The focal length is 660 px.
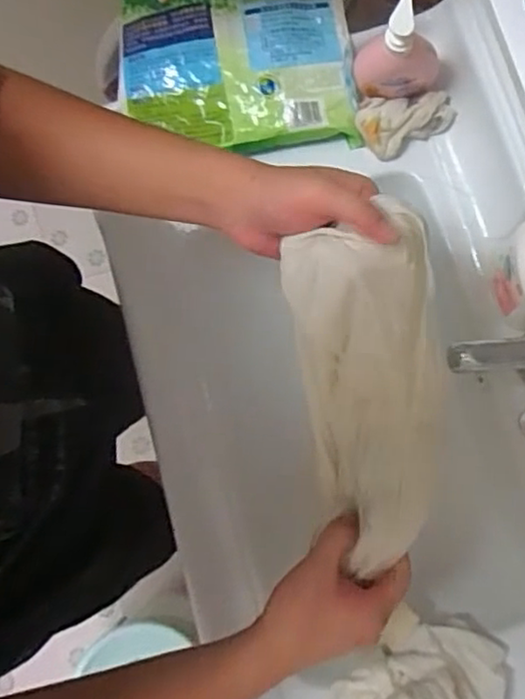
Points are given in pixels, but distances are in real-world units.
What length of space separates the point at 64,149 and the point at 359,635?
0.401 m

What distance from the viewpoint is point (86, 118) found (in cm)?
44.9

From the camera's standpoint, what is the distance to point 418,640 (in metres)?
0.670

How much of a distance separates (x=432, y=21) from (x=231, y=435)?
530 mm

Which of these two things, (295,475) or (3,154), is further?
(295,475)

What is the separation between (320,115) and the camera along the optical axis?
2.219ft

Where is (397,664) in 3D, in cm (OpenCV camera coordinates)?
(13.5, 29.0, 65.8)

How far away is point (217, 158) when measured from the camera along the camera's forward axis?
446 mm

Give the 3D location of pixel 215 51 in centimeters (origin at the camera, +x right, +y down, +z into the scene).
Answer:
(-4.8, -32.0, 67.6)

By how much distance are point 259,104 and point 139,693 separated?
524 mm

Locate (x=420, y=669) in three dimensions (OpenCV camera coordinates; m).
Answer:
(0.154, 0.290, 0.644)

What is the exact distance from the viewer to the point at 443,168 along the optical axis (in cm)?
69.4

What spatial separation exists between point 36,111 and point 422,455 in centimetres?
37.2

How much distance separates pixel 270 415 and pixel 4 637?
1.070 feet

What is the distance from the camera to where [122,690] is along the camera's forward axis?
515mm

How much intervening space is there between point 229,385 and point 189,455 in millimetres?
90

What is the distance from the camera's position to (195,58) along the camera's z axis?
0.681 meters

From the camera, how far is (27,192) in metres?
0.480

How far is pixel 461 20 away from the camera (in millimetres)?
659
